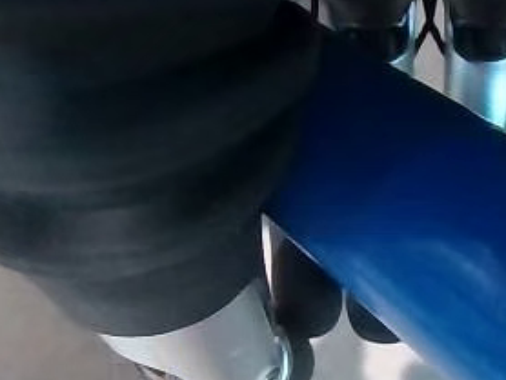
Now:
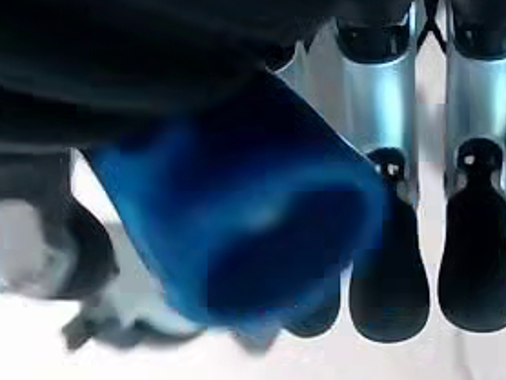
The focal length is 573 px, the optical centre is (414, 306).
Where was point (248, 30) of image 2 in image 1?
on the gripper
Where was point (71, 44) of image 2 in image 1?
on the gripper
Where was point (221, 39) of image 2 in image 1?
on the gripper
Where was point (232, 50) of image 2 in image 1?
on the gripper
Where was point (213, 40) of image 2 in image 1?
on the gripper
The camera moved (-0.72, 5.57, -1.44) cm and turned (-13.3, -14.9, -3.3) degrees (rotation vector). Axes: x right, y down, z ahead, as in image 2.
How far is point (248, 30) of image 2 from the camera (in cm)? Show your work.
In image 1: it moves with the camera, so can't triangulate
Estimated depth ≈ 5.9 cm
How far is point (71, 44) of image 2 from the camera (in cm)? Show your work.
In image 1: it moves with the camera, so can't triangulate
Estimated depth ≈ 5.3 cm
